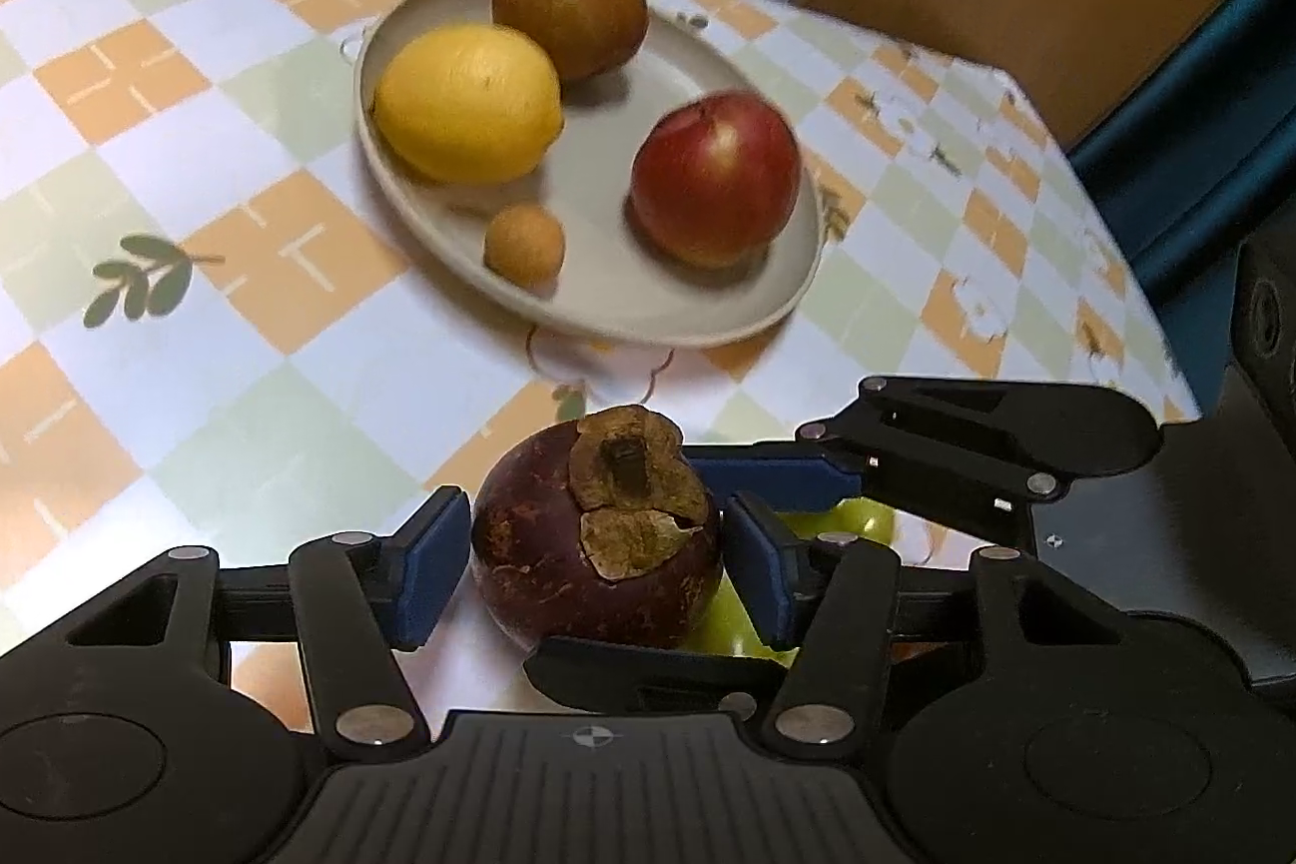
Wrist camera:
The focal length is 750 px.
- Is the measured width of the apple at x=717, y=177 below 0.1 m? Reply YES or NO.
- YES
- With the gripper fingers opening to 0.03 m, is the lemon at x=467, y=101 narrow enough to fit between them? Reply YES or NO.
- NO
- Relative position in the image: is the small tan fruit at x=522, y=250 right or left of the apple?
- Left
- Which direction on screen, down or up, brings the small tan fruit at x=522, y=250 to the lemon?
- Up
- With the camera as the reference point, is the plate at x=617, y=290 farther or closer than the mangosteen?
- Farther
